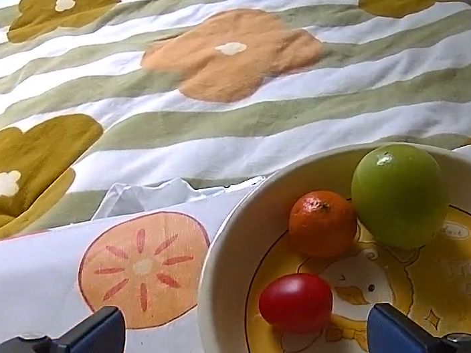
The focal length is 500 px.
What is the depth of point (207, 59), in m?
0.77
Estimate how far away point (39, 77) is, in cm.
80.4
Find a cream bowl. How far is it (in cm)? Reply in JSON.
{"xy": [218, 326], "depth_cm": 22.0}
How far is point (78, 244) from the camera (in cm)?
30.2
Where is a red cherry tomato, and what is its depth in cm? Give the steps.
Pixel: (295, 303)
Edges: (257, 304), (332, 304)
Size in the image = 332 - 257 = 75 px
True size: about 3.6 cm
Depth = focal length * true size / size in the image = 500 * 3.6 / 75 = 24.0 cm
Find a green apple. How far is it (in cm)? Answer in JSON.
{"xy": [400, 195], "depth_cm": 24.6}
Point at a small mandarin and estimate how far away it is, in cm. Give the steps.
Pixel: (323, 223)
Edges: (287, 225), (358, 225)
Size in the image = 358 - 287 = 71 px
True size: about 3.8 cm
Depth = focal length * true size / size in the image = 500 * 3.8 / 71 = 26.8 cm
